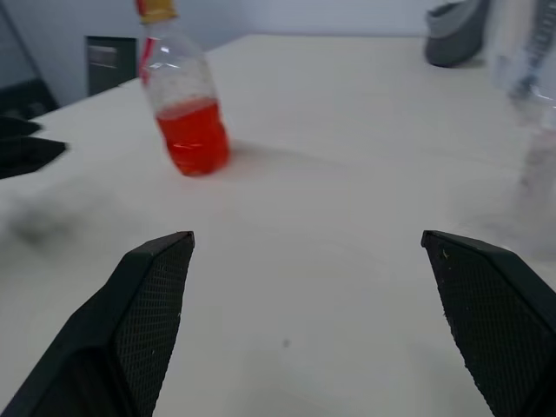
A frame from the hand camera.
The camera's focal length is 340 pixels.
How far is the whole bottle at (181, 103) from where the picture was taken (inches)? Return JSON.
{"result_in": 12.0}
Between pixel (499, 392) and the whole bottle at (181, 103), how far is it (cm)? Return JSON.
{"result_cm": 30.0}
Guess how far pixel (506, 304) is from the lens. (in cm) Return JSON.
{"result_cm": 6.7}
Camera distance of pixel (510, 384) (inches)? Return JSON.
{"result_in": 2.6}
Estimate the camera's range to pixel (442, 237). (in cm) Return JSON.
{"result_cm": 9.3}
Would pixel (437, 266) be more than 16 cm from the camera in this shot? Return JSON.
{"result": false}
